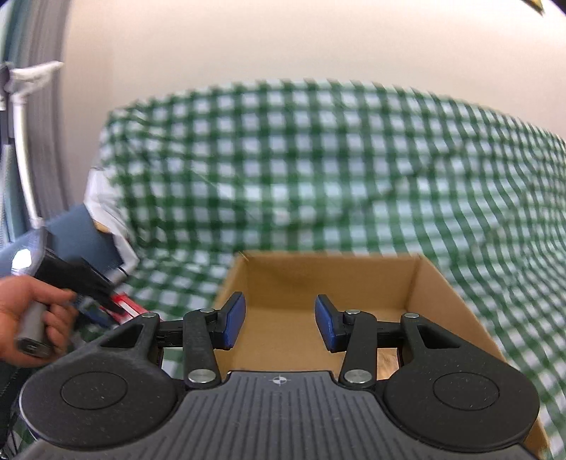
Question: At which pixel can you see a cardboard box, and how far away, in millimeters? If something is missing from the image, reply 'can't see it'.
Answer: (x=449, y=300), 277 mm

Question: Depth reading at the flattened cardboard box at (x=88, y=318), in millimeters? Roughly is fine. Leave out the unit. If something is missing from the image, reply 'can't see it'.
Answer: can't see it

